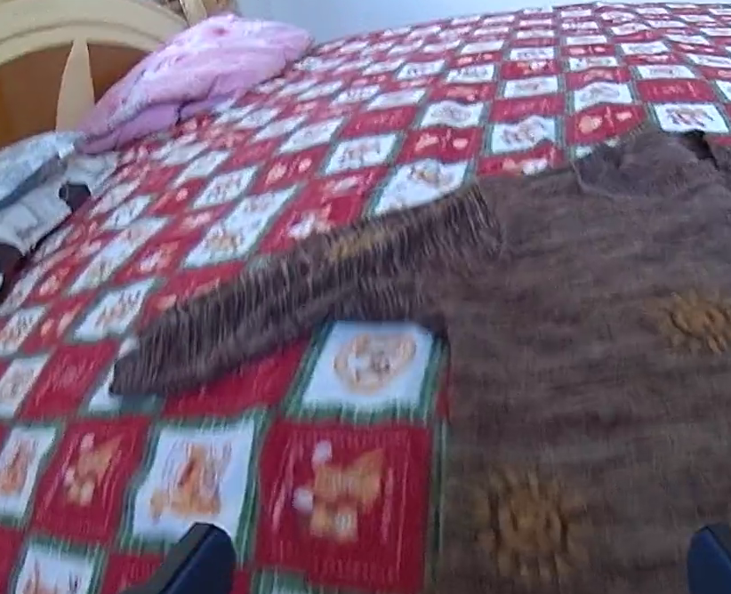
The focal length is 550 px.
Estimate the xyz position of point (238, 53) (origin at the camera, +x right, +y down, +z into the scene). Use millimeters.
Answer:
(-333, -610, 1247)

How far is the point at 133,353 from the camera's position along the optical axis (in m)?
0.371

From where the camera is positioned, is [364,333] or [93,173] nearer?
[364,333]

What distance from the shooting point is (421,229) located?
0.425m

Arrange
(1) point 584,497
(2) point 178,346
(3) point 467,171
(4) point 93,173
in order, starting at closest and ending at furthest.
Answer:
(1) point 584,497, (2) point 178,346, (3) point 467,171, (4) point 93,173

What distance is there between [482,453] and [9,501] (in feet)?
1.121

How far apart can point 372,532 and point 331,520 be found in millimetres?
22

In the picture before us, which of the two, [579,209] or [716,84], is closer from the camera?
[579,209]

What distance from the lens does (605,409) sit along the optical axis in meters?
0.246

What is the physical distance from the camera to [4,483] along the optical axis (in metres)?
0.340

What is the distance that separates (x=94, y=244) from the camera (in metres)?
0.689

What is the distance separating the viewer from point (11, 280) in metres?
0.717

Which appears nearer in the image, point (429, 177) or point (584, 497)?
point (584, 497)

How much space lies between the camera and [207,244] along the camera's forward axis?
541mm

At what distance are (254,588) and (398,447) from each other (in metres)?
0.104

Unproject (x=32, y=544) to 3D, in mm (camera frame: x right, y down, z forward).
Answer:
(-229, 149, 285)

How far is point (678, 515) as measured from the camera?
192mm

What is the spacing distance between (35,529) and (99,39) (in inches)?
57.27

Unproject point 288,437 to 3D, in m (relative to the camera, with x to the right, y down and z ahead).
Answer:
(-0.044, 0.076, 0.294)

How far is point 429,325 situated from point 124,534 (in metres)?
0.224

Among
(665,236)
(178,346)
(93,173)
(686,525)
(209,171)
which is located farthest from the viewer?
(93,173)

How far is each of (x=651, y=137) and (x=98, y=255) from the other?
2.076 ft

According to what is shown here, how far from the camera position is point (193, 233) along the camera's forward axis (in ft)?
1.908
